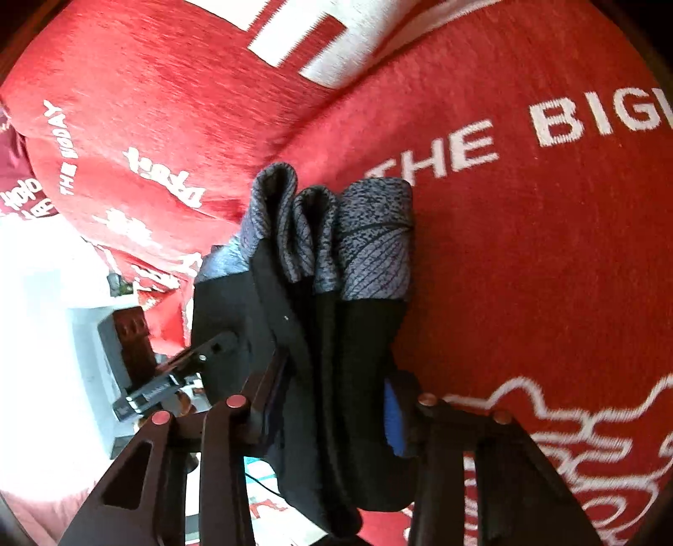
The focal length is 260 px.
Guess how far point (x=313, y=225) is from the lens. (in centimetres)
Answer: About 11.6 centimetres.
Guess how far point (x=275, y=262) is from the lens. (in centimetres)
Answer: About 10.8 centimetres.
Guess how far point (x=144, y=295) is from the lens. (in centimetres)
Answer: About 147.4 centimetres.
Guess how far point (x=504, y=174) is from the lens. (in centimetres)
Answer: About 9.3 centimetres.
Guess how far point (x=459, y=364) is from the lens. (in centimetres)
Answer: About 11.3 centimetres.
